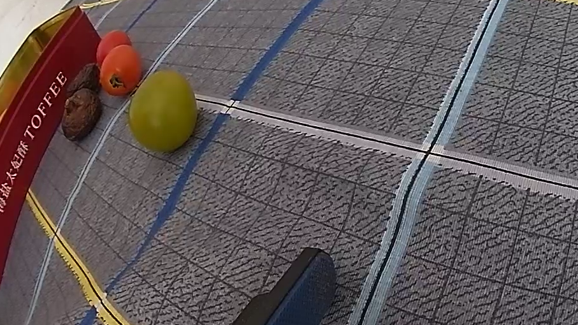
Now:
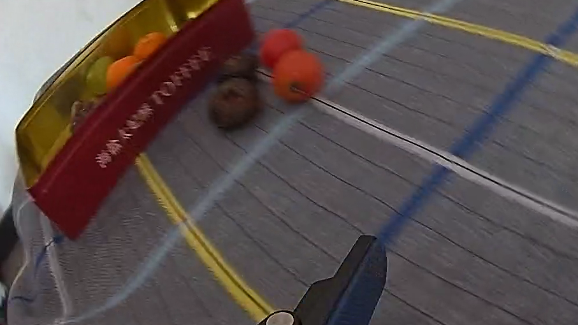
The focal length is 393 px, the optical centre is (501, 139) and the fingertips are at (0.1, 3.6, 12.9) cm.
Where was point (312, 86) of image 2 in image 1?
[133, 76]
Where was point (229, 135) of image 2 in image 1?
[81, 144]
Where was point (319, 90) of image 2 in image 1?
[142, 78]
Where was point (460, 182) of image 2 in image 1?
[232, 123]
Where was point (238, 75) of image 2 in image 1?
[80, 87]
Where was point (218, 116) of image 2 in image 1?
[67, 130]
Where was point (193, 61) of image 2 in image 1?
[53, 89]
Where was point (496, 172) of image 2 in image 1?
[265, 105]
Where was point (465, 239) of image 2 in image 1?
[229, 179]
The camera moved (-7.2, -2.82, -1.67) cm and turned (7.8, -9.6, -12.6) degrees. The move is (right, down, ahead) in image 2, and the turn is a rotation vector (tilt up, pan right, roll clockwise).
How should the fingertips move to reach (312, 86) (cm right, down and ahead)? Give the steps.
Match in image 1: (133, 76)
Lens distortion: too large to triangulate
Depth: about 21.1 cm
Right of the camera: about -11.1 cm
Down from the camera: about -3.1 cm
From the fingertips = (right, down, depth) - fingertips = (-11.1, -3.1, 21.1) - (0.1, 3.6, 12.9) = (-11.2, -6.7, 8.2) cm
Between the fingers? no
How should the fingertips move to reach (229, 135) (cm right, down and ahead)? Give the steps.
Match in image 1: (81, 144)
Lens distortion: too large to triangulate
Depth: about 20.0 cm
Right of the camera: about -16.7 cm
Down from the camera: about -0.2 cm
From the fingertips = (right, down, depth) - fingertips = (-16.7, -0.2, 20.0) - (0.1, 3.6, 12.9) = (-16.8, -3.8, 7.1) cm
Between the fingers? no
